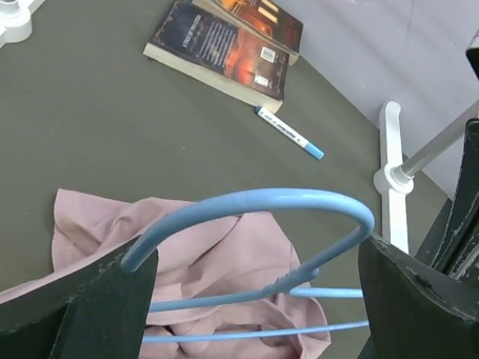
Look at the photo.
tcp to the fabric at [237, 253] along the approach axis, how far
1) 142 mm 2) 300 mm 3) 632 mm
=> 1
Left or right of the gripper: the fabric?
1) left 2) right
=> 1
